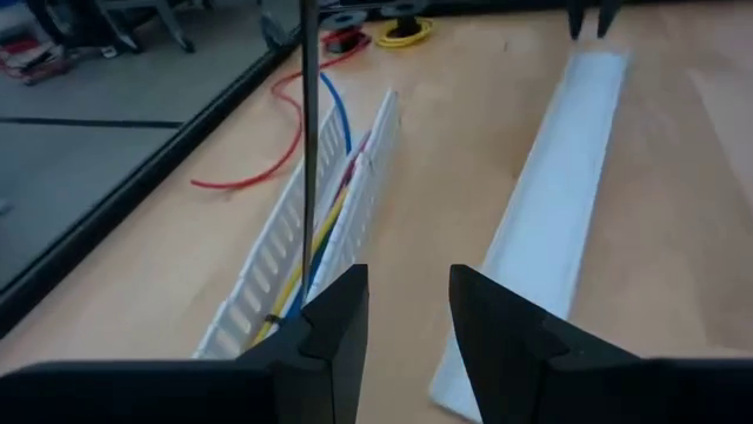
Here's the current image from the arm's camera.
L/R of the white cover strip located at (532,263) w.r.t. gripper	Right.
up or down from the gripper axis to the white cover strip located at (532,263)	Down.
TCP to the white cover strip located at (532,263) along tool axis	12.1 cm.
